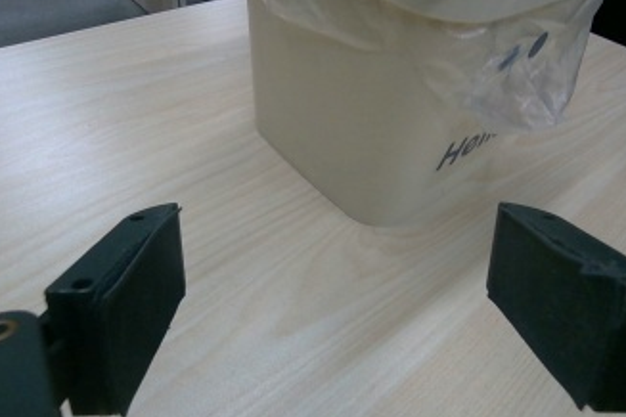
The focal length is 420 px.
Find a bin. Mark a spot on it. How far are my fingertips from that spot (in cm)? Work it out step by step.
Where the fingertips would meet: pixel (341, 226), depth ≈ 11.4 cm
Bin: pixel (418, 60), depth ≈ 16.8 cm
Ahead = object depth - fingertip depth = 16.8 - 11.4 = 5.4 cm
Right of the fingertips ≈ 3.6 cm
Down from the fingertips ≈ -6.4 cm
Straight-line distance = sqrt(ahead^2 + right^2 + down^2) = sqrt(5.4^2 + 3.6^2 + (-6.4)^2) = 9.1 cm
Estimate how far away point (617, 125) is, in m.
0.36
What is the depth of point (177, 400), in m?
0.18
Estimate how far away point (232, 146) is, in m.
0.29
